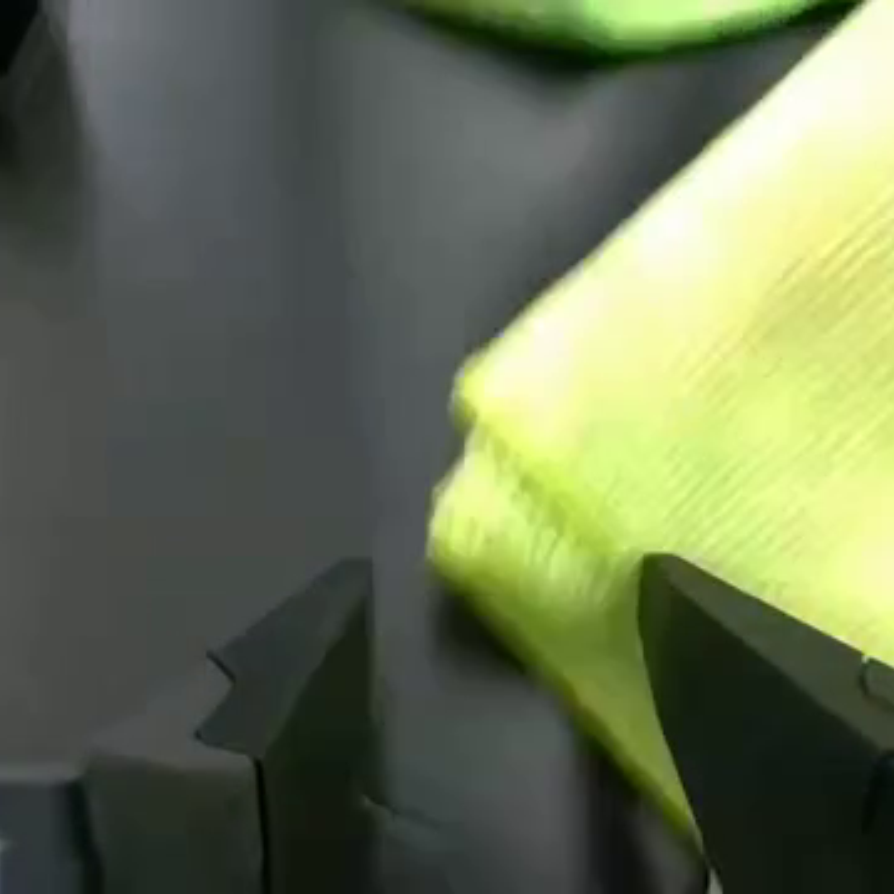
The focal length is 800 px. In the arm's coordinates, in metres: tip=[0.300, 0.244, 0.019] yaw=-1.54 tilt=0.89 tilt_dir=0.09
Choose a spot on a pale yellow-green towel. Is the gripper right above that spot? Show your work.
Pale yellow-green towel: at (872, 373)
Going straight down, the gripper lands at: (504, 620)
Offset right in the picture ≈ 0.056 m
Offset up in the picture ≈ 0.030 m
Picture right, in the arm's axes = (cos(yaw), sin(yaw)) = (cos(-1.54), sin(-1.54)) = (0.031, -1.000)
Picture up, in the arm's axes = (-sin(yaw), cos(yaw)) = (1.000, 0.031)
Move = offset right × picture right + offset up × picture up = 0.056 × (0.031, -1.000) + 0.030 × (1.000, 0.031) = (0.032, -0.055) m
Target = tip + move = (0.300, 0.244) + (0.032, -0.055) = (0.332, 0.189) m
Distance to move = √(0.032² + (-0.055)²) = 0.064 m
Lined up (within 0.02 m)? 0.064 ≥ 0.02, so no
